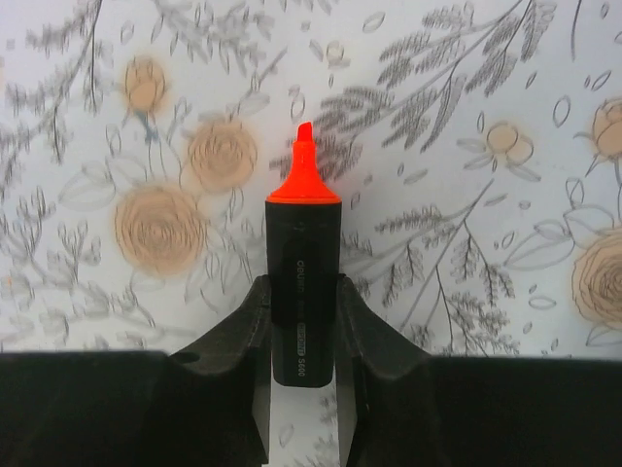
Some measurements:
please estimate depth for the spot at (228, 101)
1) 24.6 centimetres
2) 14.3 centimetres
2
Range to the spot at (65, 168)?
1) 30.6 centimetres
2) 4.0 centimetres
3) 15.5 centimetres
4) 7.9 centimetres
3
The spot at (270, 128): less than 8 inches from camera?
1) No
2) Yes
2
